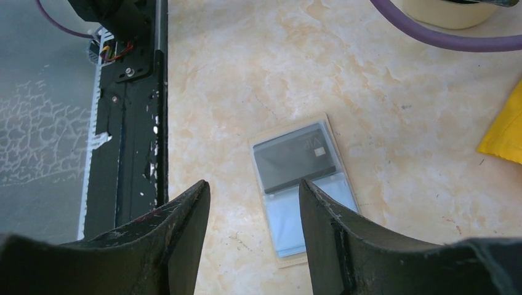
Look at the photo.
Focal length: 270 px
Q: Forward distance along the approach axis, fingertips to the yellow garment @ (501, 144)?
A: about 7.7 cm
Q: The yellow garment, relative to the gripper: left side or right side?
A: right
